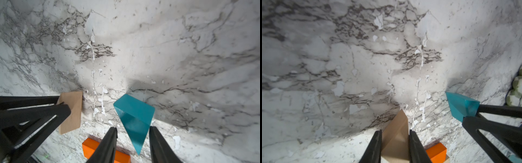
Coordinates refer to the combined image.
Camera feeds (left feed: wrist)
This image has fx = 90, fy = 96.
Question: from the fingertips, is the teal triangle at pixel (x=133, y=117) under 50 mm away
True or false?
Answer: True.

